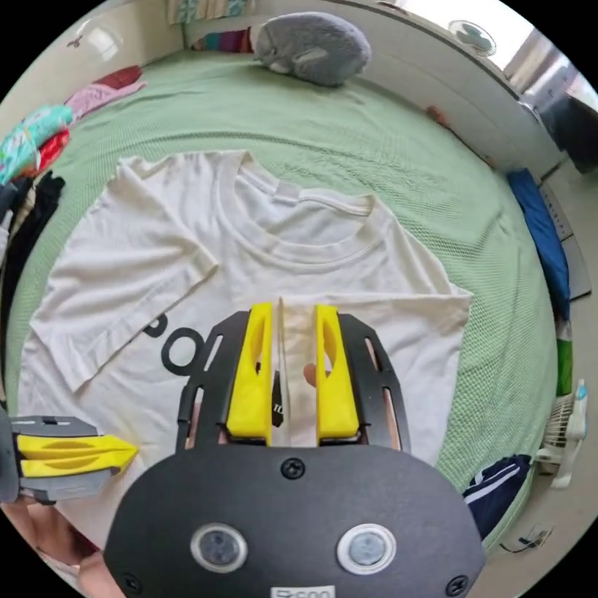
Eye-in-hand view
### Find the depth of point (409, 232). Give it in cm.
26.9

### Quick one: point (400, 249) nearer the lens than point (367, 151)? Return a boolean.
true

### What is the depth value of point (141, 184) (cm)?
19.9

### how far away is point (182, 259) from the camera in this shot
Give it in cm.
20.1

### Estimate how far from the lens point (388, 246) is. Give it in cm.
23.8

